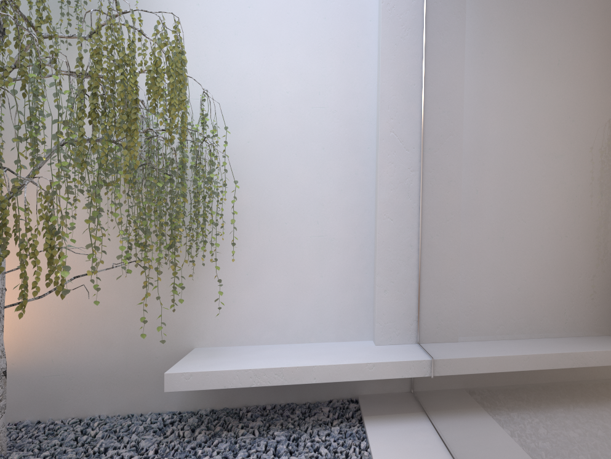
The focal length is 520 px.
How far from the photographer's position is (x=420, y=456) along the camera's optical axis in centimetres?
249

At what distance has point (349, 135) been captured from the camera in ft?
12.2

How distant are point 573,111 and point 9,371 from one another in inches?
144

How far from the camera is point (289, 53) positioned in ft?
12.3

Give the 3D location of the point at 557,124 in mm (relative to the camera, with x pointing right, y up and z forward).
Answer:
(691, 305, 1364)

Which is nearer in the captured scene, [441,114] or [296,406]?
[441,114]

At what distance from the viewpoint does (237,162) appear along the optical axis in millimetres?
3725

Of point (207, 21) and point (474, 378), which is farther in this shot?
point (207, 21)

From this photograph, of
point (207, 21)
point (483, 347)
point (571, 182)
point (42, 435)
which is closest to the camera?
point (571, 182)

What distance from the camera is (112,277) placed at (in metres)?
3.73

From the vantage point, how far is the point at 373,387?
366 cm

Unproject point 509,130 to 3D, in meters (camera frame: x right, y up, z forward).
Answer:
(0.70, 0.36, 1.76)

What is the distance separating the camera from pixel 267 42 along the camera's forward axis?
3742 mm

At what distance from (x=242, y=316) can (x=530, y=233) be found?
2.49m

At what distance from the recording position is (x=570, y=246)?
4.10 ft

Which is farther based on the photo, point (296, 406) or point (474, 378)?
point (296, 406)

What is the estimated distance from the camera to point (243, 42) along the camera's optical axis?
3.75 m

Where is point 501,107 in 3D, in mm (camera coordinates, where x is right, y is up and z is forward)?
(708, 464, 1859)

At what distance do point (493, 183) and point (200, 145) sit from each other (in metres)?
1.94

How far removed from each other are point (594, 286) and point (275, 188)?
277 cm

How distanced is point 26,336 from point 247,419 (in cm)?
143

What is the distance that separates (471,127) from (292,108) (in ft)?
5.55

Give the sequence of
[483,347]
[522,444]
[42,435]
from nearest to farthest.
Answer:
[522,444], [483,347], [42,435]
